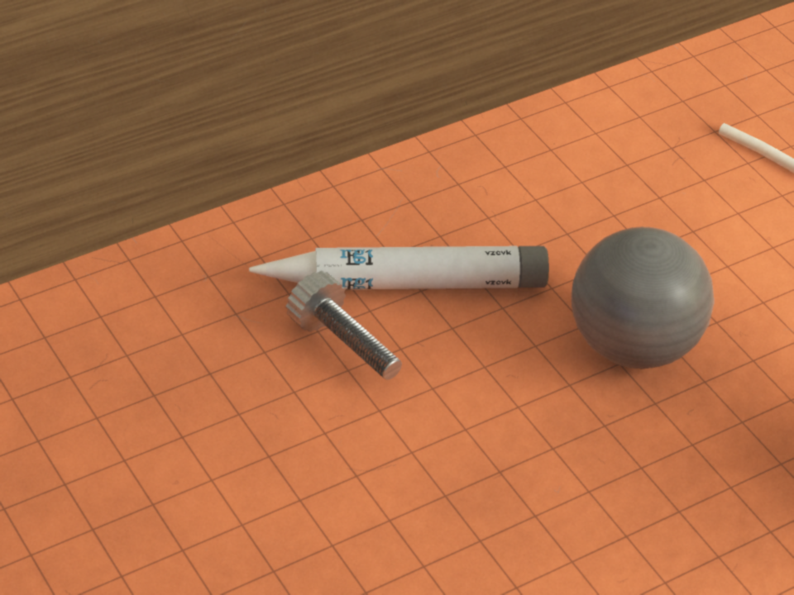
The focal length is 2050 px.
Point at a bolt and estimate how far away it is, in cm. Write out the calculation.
Location: (326, 310)
Endpoints: (297, 284), (397, 373)
Size in the image = sqrt((397 - 297)^2 + (373 - 284)^2) = 134 px
Real size: about 5.6 cm
Distance from the camera = focal length * real size / size in the image = 2050 * 5.6 / 134 = 85.7 cm
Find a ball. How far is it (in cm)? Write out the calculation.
Location: (642, 297)
Endpoints: (571, 297), (713, 297)
Size in the image = 713 - 571 = 142 px
Real size: about 5.5 cm
Distance from the camera = focal length * real size / size in the image = 2050 * 5.5 / 142 = 79.4 cm
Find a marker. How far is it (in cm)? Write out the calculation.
Location: (419, 267)
Endpoints: (250, 269), (548, 266)
Size in the image = sqrt((548 - 250)^2 + (269 - 266)^2) = 298 px
Real size: about 12.4 cm
Distance from the camera = focal length * real size / size in the image = 2050 * 12.4 / 298 = 85.3 cm
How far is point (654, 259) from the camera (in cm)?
79.5
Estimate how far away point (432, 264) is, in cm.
84.6
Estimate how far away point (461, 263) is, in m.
0.85
